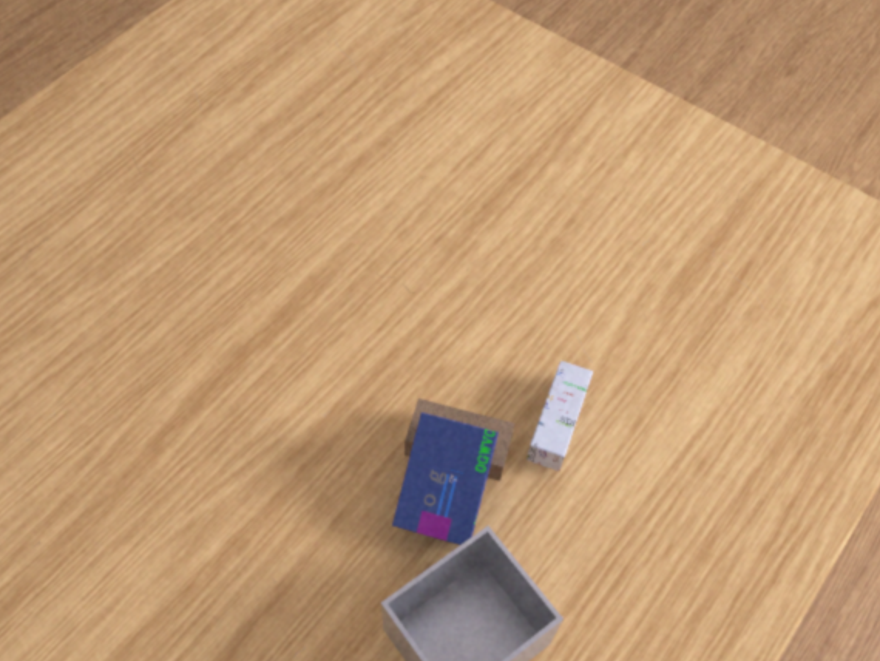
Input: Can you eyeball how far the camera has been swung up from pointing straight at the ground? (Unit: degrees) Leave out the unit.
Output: 32
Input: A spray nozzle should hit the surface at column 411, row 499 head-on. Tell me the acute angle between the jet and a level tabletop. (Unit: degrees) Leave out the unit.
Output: 63
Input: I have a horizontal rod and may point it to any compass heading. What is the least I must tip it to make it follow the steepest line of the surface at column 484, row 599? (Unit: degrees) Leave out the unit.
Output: 0
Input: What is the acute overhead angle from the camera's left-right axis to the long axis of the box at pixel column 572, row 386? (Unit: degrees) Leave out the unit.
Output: 69
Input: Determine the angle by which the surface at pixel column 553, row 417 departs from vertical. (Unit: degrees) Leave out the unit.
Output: 90
